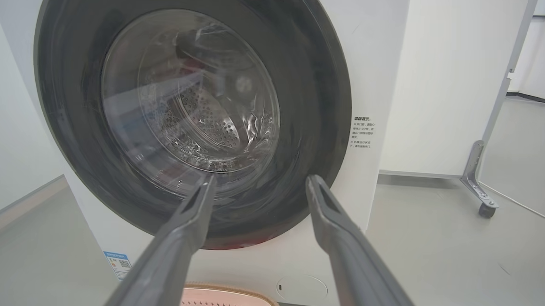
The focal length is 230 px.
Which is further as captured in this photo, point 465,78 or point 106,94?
point 465,78

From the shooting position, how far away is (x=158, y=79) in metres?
0.40

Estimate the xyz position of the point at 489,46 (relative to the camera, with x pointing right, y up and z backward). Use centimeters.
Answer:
(68.4, 33.9, -73.7)

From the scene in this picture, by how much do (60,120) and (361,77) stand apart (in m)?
0.47

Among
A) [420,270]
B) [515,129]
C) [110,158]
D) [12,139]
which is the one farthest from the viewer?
[515,129]

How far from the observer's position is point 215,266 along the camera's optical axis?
0.47 metres

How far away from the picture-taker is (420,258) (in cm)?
64.0

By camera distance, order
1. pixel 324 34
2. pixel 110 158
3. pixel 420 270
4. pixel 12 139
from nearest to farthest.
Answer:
pixel 324 34 → pixel 110 158 → pixel 420 270 → pixel 12 139

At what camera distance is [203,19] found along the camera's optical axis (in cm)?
32.5

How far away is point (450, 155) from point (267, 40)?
0.93 m

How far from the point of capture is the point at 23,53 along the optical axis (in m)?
0.36

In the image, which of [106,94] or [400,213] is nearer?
[106,94]

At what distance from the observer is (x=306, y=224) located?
40.5cm

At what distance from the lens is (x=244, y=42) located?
329 mm

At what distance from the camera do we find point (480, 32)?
72.7 cm

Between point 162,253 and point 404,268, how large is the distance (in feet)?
2.42

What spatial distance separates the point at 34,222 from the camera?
88.4 centimetres

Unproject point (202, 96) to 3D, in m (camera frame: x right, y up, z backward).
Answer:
(-0.120, 0.096, -0.406)

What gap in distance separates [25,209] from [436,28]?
5.533 feet

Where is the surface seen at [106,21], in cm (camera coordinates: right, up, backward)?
(-22.7, 18.1, -32.3)

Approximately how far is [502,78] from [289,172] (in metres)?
0.89

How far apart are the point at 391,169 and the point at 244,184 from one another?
75.9cm

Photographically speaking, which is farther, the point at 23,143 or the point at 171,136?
the point at 23,143
